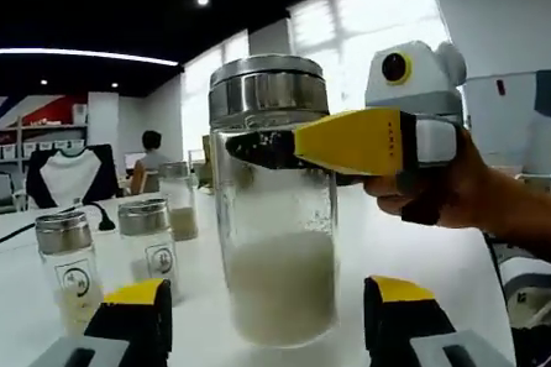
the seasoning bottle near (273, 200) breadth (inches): 1.9
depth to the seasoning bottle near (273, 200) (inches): 3.6
